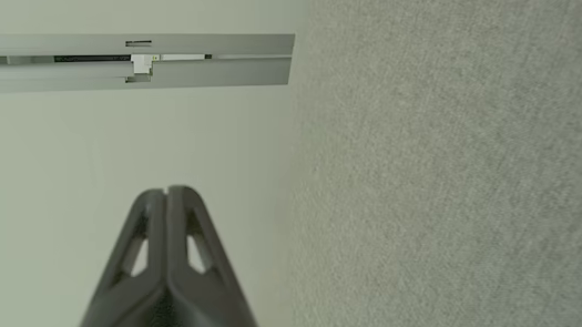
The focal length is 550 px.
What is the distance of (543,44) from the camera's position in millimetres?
196

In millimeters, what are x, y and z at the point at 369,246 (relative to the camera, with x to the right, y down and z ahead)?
(40, 44, 310)

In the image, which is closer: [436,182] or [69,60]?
[436,182]

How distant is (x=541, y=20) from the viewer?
19.6cm

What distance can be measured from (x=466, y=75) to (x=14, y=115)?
2.232ft

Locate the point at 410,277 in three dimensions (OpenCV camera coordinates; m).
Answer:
(0.053, 0.052, 0.273)

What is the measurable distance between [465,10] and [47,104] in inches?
25.66

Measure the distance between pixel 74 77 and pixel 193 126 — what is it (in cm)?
19.5

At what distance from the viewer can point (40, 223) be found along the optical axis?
2.764 feet

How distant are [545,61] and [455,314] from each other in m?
0.10

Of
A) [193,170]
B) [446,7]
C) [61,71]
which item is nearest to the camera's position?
[446,7]

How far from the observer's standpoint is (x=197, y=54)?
766mm

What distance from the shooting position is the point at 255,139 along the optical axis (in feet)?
2.85

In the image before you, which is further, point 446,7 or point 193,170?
point 193,170

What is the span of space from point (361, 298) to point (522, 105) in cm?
15.2

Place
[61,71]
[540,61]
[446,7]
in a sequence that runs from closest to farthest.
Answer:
[540,61] → [446,7] → [61,71]

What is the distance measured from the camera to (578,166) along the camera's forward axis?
0.19m

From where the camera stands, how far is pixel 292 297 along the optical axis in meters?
0.44

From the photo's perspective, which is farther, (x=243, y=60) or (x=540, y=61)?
(x=243, y=60)

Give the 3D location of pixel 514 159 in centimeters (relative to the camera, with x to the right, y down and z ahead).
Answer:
(7.4, -0.2, 21.0)

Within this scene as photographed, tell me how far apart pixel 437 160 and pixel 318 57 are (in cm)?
15.4

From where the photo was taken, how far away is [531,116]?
0.663ft

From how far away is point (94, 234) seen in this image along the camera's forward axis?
88.6 cm
